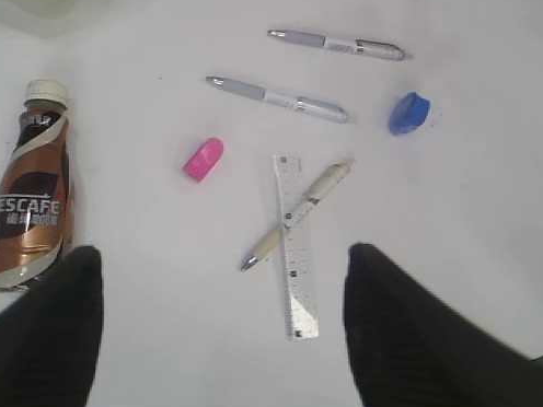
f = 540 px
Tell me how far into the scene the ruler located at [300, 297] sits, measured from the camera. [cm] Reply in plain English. From where the picture was taken, the ruler is about 46.5 cm away.
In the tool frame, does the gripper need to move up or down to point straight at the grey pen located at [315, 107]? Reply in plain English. In the gripper frame, the vertical direction toward the grey pen located at [315, 107] is down.
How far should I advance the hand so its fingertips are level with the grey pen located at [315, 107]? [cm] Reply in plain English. Depth-wise, along the approach, the grey pen located at [315, 107] lies in front of the fingers by 38.0 cm.
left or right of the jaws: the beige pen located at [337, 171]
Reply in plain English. Horizontally, the beige pen located at [337, 171] is offset from the gripper to the right.
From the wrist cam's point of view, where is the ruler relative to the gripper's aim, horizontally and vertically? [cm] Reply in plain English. The alignment correction needed for the ruler in the gripper's own frame is 6.9 cm to the right and 22.0 cm down.
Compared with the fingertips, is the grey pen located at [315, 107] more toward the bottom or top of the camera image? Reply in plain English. The grey pen located at [315, 107] is nearer the top of the camera image than the fingertips.
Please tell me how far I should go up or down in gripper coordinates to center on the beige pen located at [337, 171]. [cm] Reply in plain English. The TCP, moving up or down in the gripper frame to center on the beige pen located at [337, 171], needs to go 12.9 cm down.
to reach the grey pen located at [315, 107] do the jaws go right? yes
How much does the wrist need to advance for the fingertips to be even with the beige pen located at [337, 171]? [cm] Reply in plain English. Depth-wise, along the approach, the beige pen located at [337, 171] lies in front of the fingers by 34.8 cm.
